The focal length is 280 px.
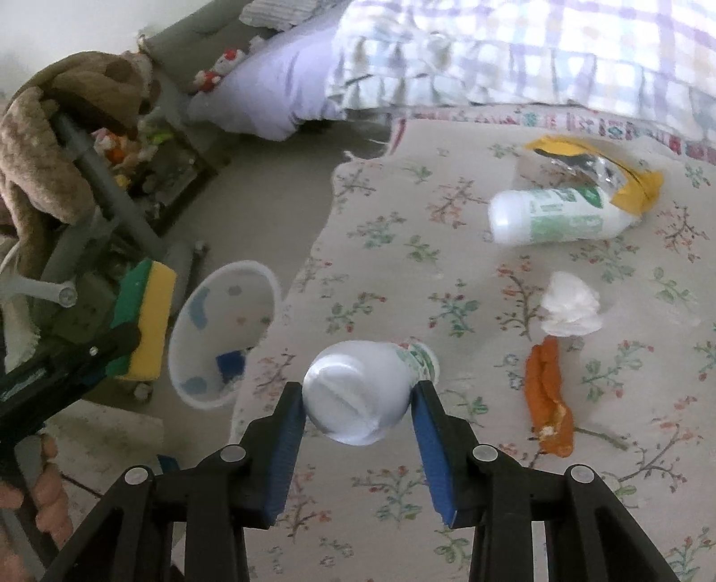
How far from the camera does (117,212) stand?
811 millimetres

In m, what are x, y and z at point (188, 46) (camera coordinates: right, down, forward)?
(-0.843, -1.254, 1.081)

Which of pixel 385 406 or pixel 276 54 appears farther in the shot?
pixel 276 54

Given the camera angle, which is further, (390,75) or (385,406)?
(390,75)

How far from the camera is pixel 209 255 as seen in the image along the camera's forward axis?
3.563 ft

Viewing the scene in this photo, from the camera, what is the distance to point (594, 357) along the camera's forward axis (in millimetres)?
163

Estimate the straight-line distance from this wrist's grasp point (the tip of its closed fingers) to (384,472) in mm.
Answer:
98

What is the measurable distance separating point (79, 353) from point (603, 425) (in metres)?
0.32

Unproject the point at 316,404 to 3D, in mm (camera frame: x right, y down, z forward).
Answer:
(-15, 36, 109)

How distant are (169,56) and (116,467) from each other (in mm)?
1702

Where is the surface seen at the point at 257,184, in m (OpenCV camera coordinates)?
(-0.396, -0.453, 1.183)

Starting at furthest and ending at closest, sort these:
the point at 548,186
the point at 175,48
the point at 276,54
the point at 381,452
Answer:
1. the point at 175,48
2. the point at 276,54
3. the point at 548,186
4. the point at 381,452

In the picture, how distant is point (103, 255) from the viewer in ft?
4.00

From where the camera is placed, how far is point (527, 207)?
0.613 ft

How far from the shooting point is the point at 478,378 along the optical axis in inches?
7.68

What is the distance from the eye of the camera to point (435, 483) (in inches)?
3.10

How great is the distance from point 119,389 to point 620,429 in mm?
1391

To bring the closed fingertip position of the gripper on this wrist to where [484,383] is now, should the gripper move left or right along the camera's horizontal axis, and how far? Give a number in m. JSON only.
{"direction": "right", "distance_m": 0.078}

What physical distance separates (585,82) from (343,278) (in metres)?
0.30

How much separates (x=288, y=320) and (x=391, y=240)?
0.12m

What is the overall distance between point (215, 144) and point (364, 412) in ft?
5.93

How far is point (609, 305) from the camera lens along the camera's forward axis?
171mm

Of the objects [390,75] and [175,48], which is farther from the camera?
[175,48]

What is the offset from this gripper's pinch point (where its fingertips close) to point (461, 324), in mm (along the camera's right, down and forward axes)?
(70, -20, 90)

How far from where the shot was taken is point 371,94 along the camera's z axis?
0.42 m

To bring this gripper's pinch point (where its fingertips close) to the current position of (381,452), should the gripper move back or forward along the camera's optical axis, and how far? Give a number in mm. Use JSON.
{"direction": "forward", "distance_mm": 70}

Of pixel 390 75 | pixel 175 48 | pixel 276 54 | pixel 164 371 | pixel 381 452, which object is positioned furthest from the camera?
pixel 175 48
